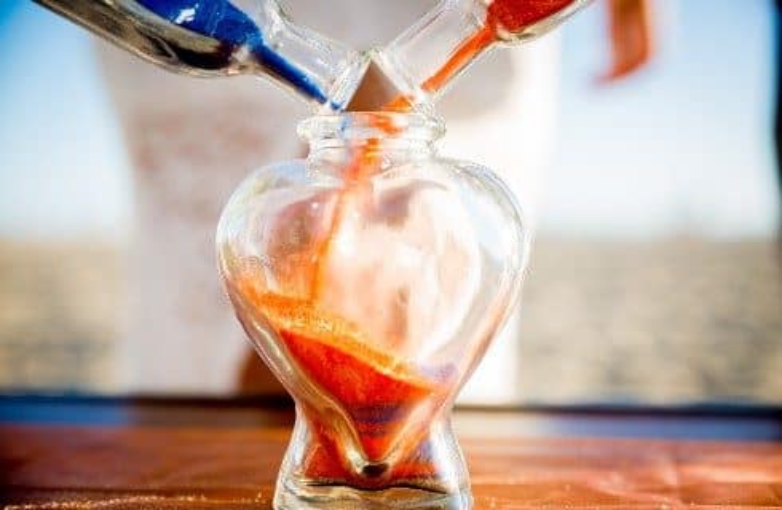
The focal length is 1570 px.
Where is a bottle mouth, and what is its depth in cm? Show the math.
Pixel: (371, 126)
Edge pixels: (297, 126), (444, 126)
Span in pixels = 444 - 297 = 147 px
Physical span: about 5.3 cm
Distance from the camera = focal length * physical span / span in pixels = 1570 * 5.3 / 147 = 56.6 cm
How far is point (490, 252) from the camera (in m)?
0.567
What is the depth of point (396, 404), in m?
0.554
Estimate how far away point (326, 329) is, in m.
0.550
